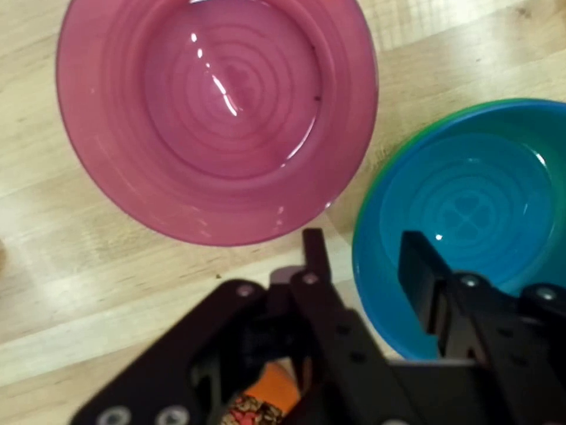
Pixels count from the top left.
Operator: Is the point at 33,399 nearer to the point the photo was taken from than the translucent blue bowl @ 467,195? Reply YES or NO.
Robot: NO
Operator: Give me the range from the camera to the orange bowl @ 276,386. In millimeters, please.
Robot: That's 225 mm.
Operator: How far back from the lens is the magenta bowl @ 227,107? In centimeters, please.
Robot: Maybe 20.7 cm.
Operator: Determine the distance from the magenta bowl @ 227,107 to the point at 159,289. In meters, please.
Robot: The distance is about 0.109 m.
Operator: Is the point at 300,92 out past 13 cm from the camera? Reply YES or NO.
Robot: YES
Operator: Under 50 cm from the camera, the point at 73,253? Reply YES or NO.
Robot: YES
